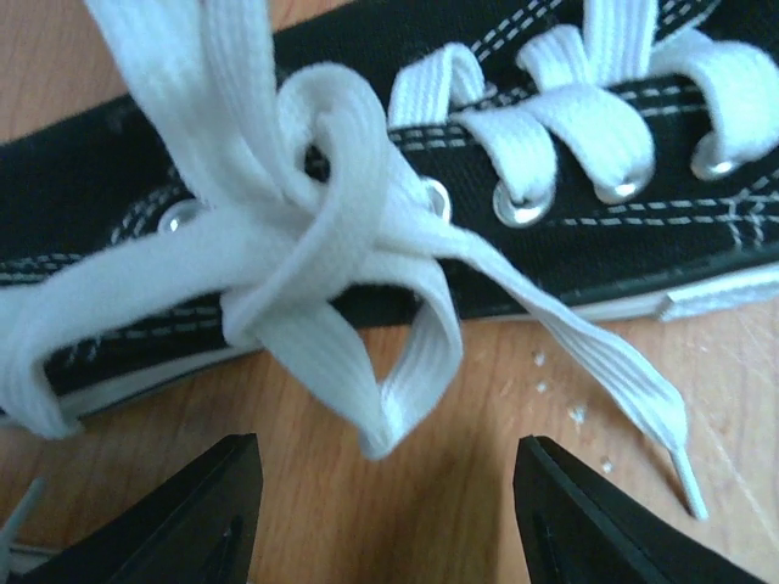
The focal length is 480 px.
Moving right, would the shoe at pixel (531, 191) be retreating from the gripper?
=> yep
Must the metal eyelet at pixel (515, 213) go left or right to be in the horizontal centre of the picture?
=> left
